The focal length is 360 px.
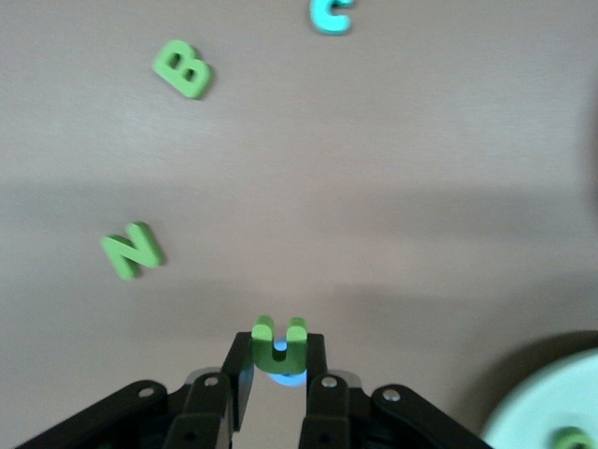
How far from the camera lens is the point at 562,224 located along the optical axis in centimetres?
22.3

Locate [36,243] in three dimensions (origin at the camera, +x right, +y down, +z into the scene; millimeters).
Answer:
(-183, 10, 247)

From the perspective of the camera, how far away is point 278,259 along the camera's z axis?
0.782ft

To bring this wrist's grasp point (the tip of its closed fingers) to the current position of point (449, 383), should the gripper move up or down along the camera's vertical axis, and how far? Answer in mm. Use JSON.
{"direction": "down", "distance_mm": 44}

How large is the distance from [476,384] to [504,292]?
0.068m

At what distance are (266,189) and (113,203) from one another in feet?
0.339

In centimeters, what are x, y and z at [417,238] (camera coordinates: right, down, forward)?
(7.3, 0.6, 23.0)

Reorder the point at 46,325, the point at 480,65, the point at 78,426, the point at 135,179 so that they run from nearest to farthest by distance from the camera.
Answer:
the point at 78,426 → the point at 480,65 → the point at 135,179 → the point at 46,325

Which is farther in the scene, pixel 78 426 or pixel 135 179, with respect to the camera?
pixel 135 179

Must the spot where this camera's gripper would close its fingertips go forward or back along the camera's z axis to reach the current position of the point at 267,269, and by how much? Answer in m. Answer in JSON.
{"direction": "forward", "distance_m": 0.076}

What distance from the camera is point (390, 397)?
109 mm

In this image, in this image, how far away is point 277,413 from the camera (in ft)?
0.849

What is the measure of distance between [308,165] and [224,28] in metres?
0.095

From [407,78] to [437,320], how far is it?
154mm

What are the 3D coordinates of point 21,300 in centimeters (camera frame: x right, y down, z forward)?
(-20.0, 5.1, 25.6)

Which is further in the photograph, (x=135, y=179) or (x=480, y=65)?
(x=135, y=179)

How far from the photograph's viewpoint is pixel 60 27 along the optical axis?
0.220 m

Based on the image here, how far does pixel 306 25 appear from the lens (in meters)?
0.212

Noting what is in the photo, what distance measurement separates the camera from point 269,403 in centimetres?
25.8

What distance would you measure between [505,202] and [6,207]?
1.076ft

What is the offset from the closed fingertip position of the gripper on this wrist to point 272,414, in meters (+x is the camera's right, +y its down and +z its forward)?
(-0.011, 0.072, 0.095)

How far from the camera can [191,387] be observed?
4.68 inches

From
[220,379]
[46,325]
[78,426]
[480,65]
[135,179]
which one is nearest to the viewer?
[78,426]

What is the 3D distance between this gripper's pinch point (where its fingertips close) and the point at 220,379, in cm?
5.0

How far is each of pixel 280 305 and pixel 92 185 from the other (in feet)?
0.484

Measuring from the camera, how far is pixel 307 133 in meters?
0.223

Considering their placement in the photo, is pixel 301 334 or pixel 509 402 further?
pixel 509 402
